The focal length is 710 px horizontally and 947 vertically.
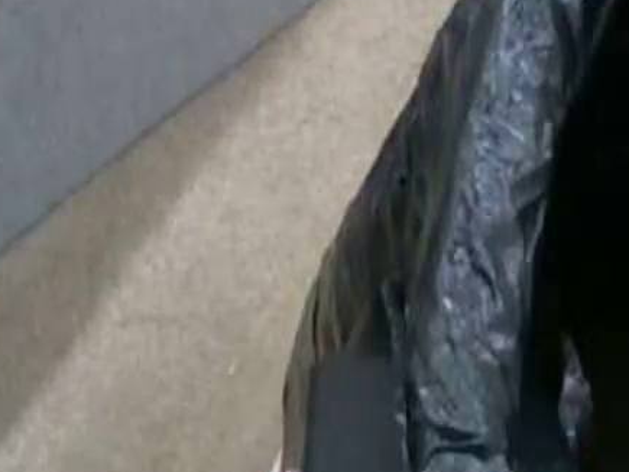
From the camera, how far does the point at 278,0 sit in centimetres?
67.8

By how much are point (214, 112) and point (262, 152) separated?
0.184 feet

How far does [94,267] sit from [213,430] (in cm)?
14.5

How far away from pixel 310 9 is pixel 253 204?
20.0 cm

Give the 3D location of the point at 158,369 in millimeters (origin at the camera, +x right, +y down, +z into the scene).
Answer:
(-112, 73, 512)

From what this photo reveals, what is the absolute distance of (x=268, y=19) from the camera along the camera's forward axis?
26.72 inches

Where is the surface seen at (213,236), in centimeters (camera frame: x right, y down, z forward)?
(-8.0, 0.1, 57.5)

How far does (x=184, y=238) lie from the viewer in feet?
1.88

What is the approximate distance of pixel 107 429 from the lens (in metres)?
0.49

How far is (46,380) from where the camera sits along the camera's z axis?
504mm

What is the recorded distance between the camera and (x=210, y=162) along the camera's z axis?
0.61 metres

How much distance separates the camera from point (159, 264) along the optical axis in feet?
1.83

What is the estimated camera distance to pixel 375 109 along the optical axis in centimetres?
65.7

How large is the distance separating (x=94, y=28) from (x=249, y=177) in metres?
0.15

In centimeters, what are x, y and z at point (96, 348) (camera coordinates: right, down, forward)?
(-15.9, 6.2, 51.9)

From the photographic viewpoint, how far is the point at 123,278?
551 mm

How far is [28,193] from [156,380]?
0.489ft
